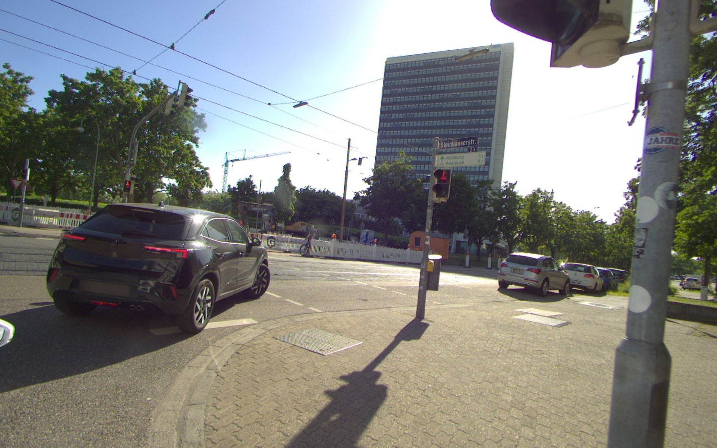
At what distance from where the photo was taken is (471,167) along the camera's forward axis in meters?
6.97

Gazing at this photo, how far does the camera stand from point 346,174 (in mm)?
35583

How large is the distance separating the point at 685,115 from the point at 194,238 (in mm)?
4634

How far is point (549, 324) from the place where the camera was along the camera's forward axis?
330 inches

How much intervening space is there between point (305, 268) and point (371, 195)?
2328cm

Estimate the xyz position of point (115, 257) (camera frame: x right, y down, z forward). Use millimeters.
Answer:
(-2736, 250, 4115)

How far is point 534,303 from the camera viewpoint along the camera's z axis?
1272 cm

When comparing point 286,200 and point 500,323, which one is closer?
point 500,323

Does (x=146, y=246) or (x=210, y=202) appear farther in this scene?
(x=210, y=202)

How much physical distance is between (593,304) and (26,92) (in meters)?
43.9

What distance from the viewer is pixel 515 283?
1526 cm

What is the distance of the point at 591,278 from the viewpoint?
61.1 ft

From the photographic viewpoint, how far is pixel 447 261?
43721 millimetres

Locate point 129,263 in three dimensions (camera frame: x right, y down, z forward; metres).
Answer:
(-2.54, 0.31, 4.05)

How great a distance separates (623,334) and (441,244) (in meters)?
28.2

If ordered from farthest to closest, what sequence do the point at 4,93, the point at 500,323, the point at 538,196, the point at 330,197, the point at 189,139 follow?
the point at 330,197
the point at 538,196
the point at 189,139
the point at 4,93
the point at 500,323

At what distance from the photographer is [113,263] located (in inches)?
159

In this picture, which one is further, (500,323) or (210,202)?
(210,202)

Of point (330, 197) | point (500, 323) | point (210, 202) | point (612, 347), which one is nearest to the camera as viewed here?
point (612, 347)

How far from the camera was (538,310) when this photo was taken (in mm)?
11106

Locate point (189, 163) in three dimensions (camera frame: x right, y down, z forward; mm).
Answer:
(-14794, -5875, 31878)

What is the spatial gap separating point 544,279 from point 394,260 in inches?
544

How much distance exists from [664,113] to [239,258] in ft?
18.7
